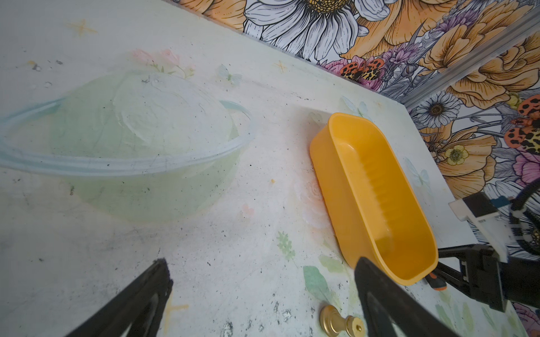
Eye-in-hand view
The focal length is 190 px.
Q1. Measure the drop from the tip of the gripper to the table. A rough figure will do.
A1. The drop is 5in.

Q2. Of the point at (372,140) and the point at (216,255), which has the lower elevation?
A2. The point at (216,255) is lower.

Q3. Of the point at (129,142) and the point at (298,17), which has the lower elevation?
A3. The point at (129,142) is lower.

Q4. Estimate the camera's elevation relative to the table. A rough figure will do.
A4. The camera is at 9in.

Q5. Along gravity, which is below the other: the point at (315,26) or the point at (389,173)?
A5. It's the point at (389,173).

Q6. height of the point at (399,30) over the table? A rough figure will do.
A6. It's 6in up.

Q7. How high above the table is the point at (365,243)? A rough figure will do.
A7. Its height is 2in.

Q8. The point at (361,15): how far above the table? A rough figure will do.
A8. It's 5in up.

